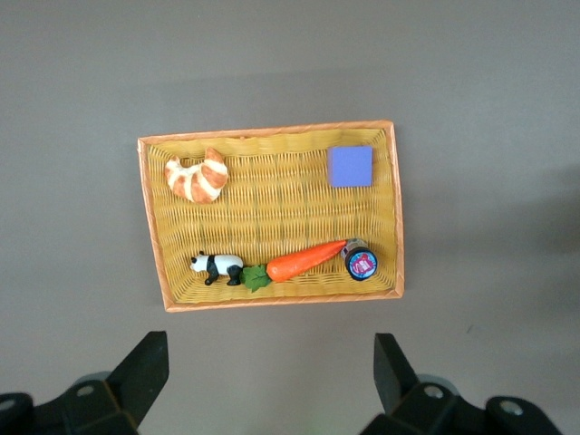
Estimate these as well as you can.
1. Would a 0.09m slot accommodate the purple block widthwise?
Yep.
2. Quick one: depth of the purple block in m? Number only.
0.533
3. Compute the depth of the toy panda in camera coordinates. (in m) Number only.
0.592
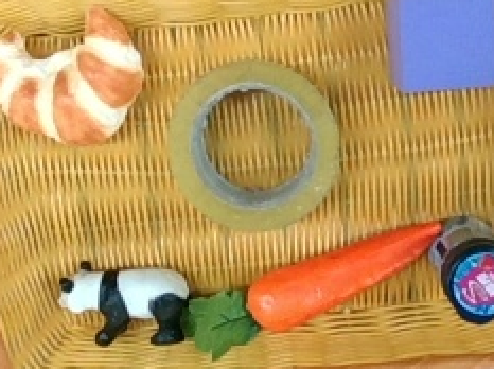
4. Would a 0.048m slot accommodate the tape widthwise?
Nope.
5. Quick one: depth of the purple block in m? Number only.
0.503
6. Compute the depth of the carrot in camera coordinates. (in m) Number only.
0.558
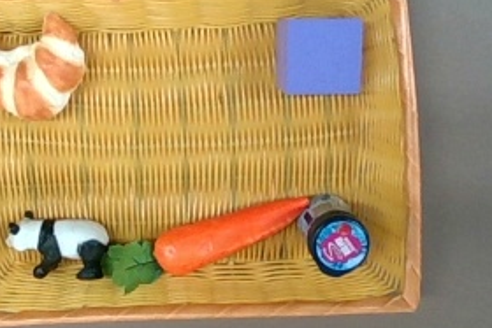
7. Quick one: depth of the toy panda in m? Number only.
0.593
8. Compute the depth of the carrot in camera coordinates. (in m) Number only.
0.589
